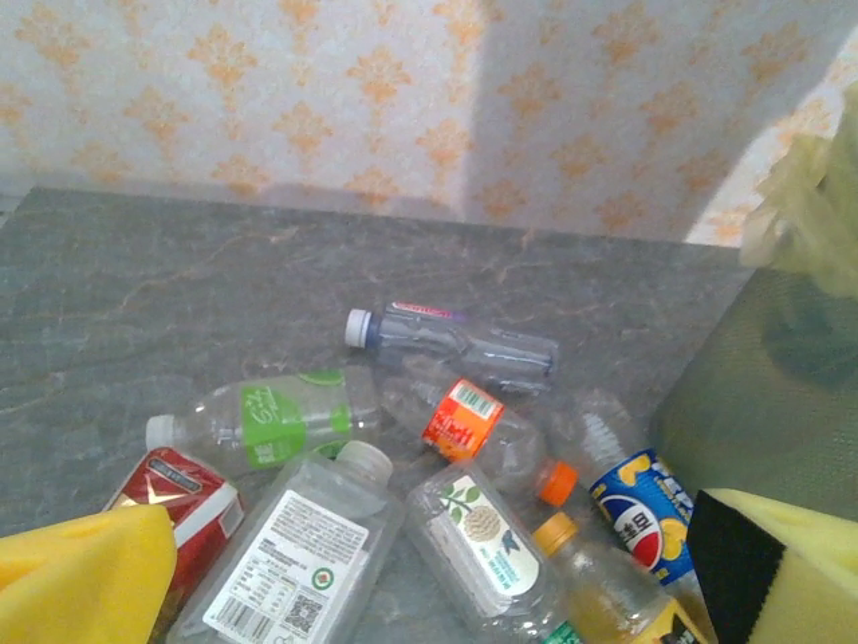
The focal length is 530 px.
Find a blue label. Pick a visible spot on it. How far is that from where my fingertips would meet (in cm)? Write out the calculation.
Where the fingertips would meet: pixel (429, 518), depth ≈ 9.4 cm
Blue label: pixel (638, 495), depth ≈ 36.1 cm
Ahead = object depth - fingertip depth = 36.1 - 9.4 = 26.7 cm
Right of the fingertips ≈ 14.8 cm
Down from the fingertips ≈ 8.4 cm
Distance = √(ahead² + right² + down²) = √(26.7² + 14.8² + 8.4²) = 31.7 cm
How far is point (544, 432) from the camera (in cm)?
43.5
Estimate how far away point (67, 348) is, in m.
0.441
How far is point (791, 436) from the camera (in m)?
0.295
